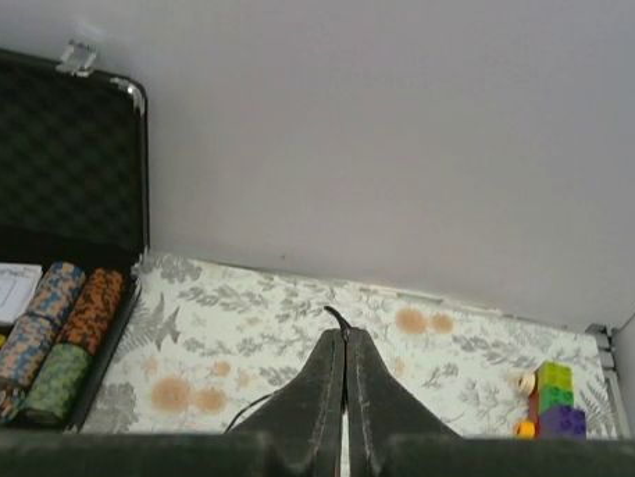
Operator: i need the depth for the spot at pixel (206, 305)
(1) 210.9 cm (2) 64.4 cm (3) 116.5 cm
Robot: (2)
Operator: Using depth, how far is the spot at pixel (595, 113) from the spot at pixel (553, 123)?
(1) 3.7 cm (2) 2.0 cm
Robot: (1)
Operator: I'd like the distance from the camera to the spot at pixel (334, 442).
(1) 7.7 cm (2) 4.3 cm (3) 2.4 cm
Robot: (1)
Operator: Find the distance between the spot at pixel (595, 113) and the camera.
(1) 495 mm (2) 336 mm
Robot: (1)
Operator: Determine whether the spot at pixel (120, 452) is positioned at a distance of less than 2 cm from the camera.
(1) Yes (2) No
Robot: (2)
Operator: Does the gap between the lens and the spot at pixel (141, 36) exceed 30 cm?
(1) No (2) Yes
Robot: (2)
